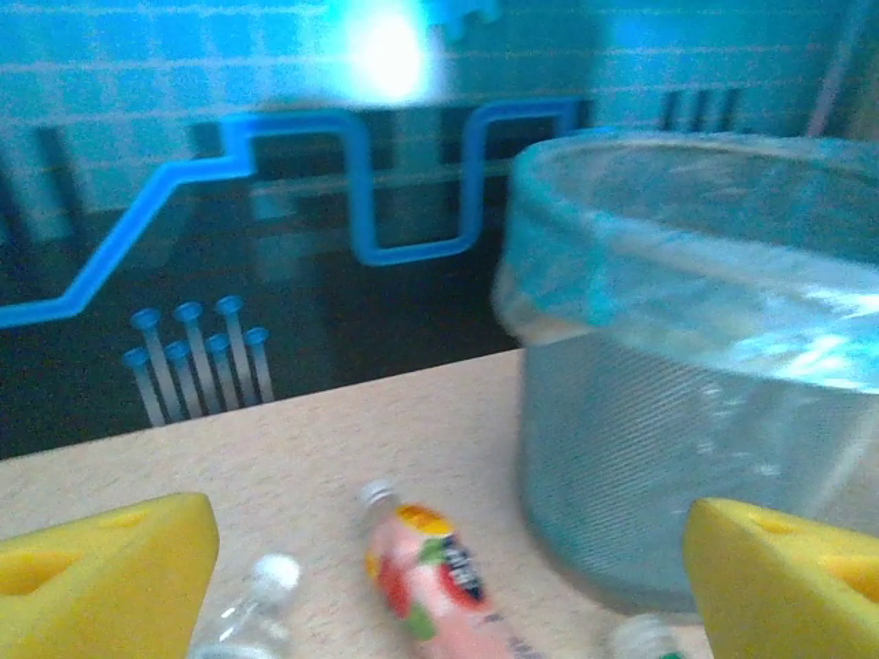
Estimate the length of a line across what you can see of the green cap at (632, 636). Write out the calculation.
Actual size ≈ 3.9 cm
Edges: (610, 636), (675, 636)
Apparent size = 675 - 610 = 65 px
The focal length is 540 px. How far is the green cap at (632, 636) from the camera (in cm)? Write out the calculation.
Distance from the camera = focal length * actual size / apparent size = 540 * 3.9 / 65 = 32.4 cm
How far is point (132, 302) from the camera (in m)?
0.478
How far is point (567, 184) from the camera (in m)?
0.400
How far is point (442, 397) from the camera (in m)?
0.592
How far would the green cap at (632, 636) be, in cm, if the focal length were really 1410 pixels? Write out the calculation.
Distance from the camera = focal length * actual size / apparent size = 1410 * 3.9 / 65 = 84.6 cm
